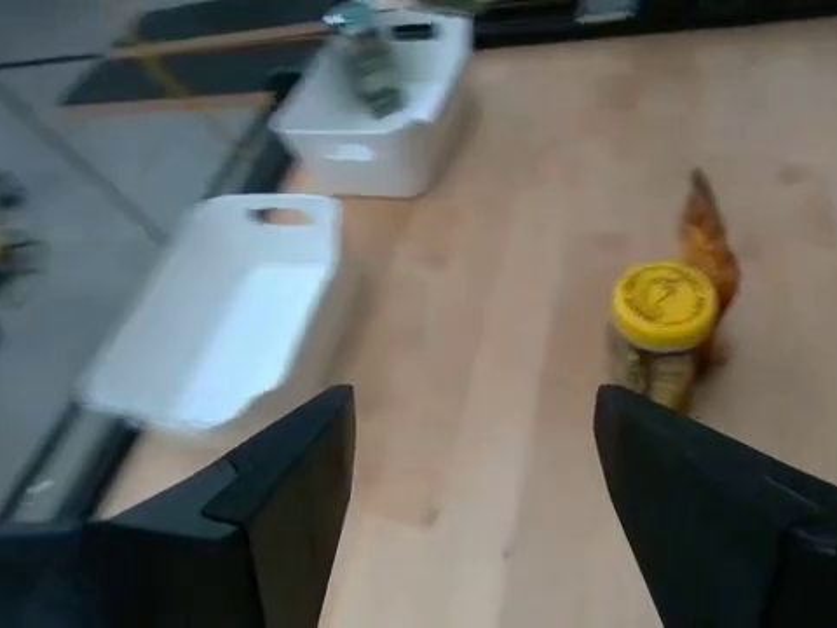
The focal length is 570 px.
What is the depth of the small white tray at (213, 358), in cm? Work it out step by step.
Real size: about 15.9 cm
Edge pixels: (157, 268), (326, 377)
Size in pixels = sqrt((326 - 157)^2 + (377 - 268)^2) = 201 px
Depth = focal length * real size / size in pixels = 570 * 15.9 / 201 = 45.1 cm
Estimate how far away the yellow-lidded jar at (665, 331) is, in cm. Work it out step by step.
Real size: about 4.3 cm
Edge pixels: (612, 312), (701, 344)
Size in pixels = sqrt((701 - 612)^2 + (344 - 312)^2) = 95 px
Depth = focal length * real size / size in pixels = 570 * 4.3 / 95 = 25.8 cm
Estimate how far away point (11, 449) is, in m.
1.627
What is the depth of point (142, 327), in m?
0.422
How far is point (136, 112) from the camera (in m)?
2.702
